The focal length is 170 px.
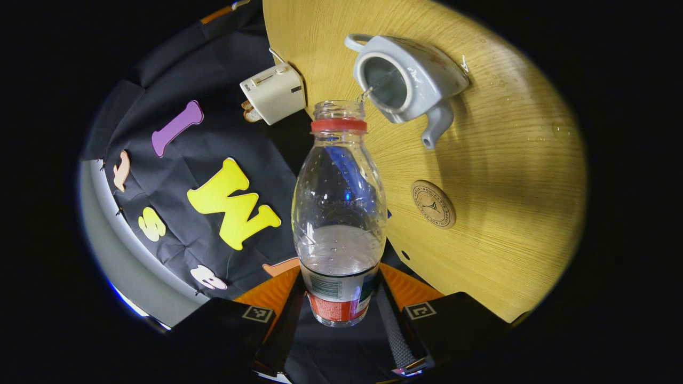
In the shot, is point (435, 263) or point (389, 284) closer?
point (389, 284)

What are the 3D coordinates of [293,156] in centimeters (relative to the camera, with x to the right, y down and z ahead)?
(-16.3, -15.7, 56.3)

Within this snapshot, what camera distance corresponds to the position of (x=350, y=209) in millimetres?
86

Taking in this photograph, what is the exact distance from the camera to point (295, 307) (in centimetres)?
8.7

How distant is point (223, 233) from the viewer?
0.579m

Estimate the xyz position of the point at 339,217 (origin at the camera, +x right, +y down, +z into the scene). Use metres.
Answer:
(-0.001, 0.012, 0.086)

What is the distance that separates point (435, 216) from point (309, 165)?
0.246 m

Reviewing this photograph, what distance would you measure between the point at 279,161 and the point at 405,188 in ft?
1.440

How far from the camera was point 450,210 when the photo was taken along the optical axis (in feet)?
0.671

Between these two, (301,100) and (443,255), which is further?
(301,100)

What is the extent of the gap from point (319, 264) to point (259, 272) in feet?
2.460

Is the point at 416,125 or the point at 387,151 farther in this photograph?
the point at 387,151

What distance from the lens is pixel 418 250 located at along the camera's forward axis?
0.427m

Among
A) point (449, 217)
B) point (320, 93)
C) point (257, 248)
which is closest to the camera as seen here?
point (449, 217)

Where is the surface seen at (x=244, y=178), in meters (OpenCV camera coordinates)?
(-0.348, -0.074, 0.546)

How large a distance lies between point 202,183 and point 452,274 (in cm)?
87.7

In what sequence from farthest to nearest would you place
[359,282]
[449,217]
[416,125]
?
[449,217] > [416,125] > [359,282]

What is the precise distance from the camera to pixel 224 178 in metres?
0.531

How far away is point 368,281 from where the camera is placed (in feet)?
0.334

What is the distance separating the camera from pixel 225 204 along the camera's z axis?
55.6cm

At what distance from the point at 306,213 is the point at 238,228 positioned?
0.642 meters

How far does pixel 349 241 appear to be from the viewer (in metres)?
0.088

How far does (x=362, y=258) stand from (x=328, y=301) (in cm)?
4.9
